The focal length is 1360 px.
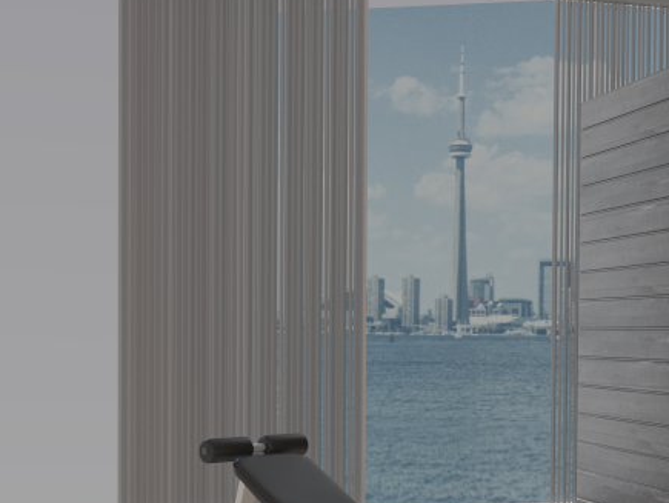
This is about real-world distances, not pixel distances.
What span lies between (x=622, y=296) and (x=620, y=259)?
0.16 meters

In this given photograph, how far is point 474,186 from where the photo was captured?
3602 cm

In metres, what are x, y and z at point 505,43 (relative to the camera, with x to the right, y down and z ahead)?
(4.48, -5.41, 36.01)

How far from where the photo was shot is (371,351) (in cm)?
3658

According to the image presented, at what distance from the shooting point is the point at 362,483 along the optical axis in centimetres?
625

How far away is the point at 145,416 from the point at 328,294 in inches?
39.1

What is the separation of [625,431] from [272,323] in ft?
5.50

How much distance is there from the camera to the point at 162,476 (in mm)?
6052

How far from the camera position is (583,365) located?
5964 millimetres

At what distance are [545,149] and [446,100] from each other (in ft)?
9.72

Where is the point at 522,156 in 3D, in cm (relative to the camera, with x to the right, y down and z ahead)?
(490, -248, 3567)

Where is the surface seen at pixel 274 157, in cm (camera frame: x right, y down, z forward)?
(-27, -42, 625)

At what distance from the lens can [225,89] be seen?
622 cm

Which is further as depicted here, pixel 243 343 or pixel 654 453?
pixel 243 343

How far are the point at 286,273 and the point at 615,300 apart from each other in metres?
1.51

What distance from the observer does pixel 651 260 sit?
17.5ft

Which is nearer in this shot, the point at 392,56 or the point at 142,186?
the point at 142,186

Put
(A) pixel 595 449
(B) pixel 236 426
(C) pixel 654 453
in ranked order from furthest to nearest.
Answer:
(B) pixel 236 426, (A) pixel 595 449, (C) pixel 654 453

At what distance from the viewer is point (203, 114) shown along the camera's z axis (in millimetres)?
6207

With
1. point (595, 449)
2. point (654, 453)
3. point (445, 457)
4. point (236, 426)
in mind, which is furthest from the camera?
point (445, 457)

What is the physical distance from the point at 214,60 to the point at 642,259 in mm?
2115

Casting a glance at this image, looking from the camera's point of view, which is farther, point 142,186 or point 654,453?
point 142,186

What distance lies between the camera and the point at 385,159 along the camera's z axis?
36.8 meters
